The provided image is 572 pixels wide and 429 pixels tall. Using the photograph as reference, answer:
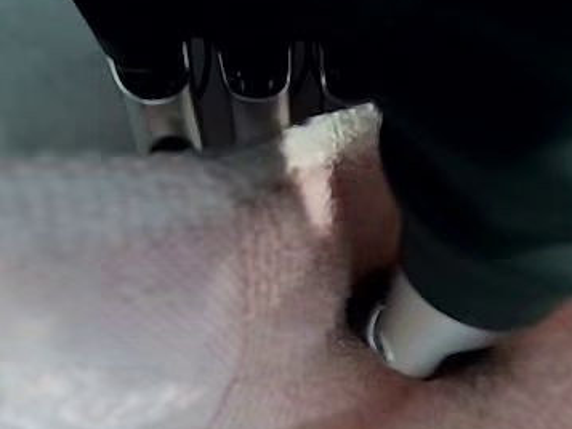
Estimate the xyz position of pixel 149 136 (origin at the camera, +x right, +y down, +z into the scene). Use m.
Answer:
(-0.037, -0.021, 0.143)

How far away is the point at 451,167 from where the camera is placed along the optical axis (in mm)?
64

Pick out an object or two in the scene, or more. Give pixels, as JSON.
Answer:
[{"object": "towel", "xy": [36, 284]}]

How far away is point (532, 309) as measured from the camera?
0.298 ft

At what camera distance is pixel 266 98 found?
0.410ft

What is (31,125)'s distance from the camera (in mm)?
161

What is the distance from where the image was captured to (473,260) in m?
0.07

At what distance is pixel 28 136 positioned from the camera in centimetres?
16.1

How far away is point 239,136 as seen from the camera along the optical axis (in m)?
0.13

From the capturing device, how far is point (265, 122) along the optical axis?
12.8 centimetres

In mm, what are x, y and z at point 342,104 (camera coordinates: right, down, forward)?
(14, -26, 123)
